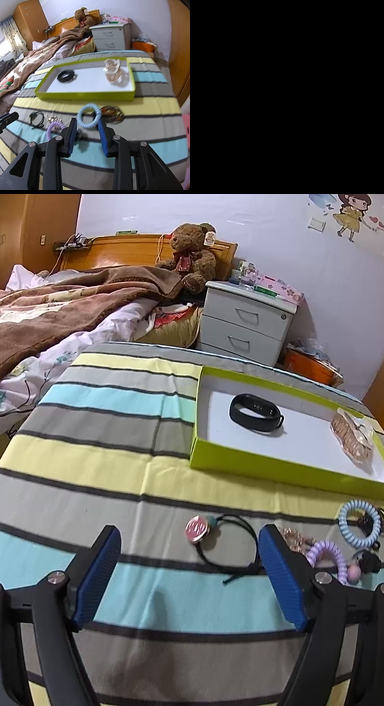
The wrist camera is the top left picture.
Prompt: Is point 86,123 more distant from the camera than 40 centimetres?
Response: no

